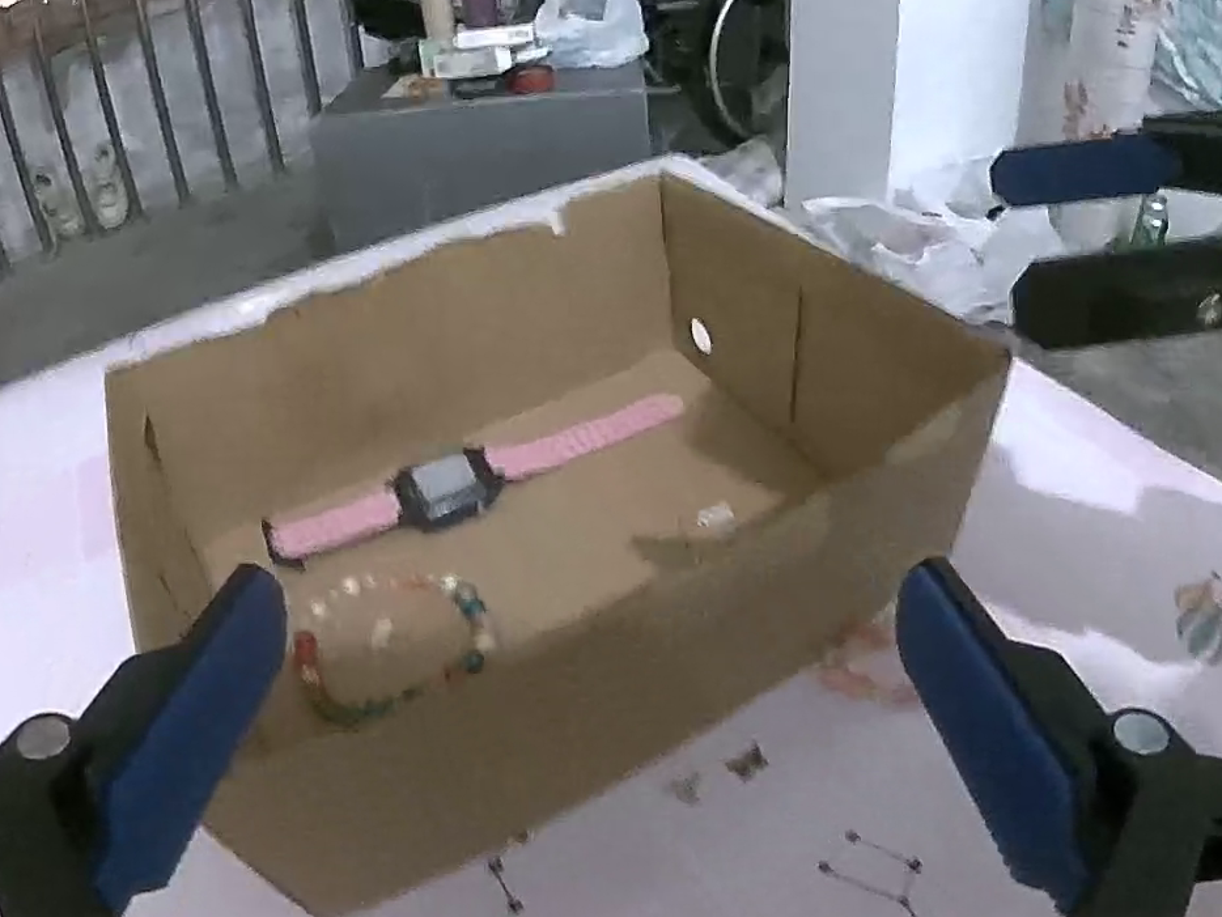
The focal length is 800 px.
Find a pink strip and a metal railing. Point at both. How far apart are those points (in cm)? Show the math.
Pink strip: pixel (548, 451), depth ≈ 39.5 cm
Metal railing: pixel (33, 115), depth ≈ 170.7 cm
Gap across the image ≈ 164.2 cm
Depth gap = 170.7 - 39.5 = 131.2 cm
Distance = √(gap across the image² + depth gap²) = √(164.2² + 131.2²) = 210.2 cm
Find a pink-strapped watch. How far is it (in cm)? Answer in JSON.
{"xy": [440, 493], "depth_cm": 36.0}
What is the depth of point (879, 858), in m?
0.22
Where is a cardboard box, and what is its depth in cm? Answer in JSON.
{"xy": [839, 411], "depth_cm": 36.0}
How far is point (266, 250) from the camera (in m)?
1.76
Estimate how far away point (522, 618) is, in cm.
32.0
